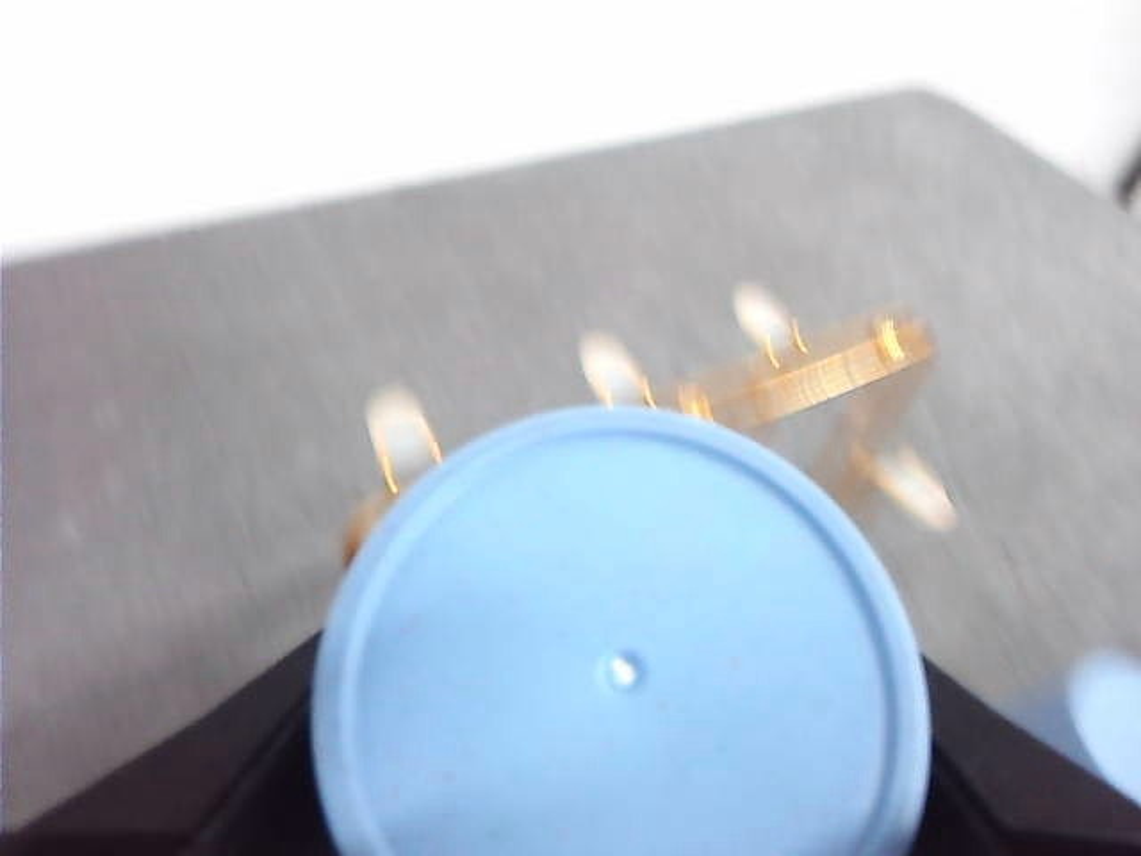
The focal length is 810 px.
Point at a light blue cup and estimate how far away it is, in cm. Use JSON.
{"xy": [615, 637], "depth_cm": 7.8}
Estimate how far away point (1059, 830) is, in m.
0.067
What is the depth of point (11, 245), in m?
0.505
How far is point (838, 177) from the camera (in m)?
0.714
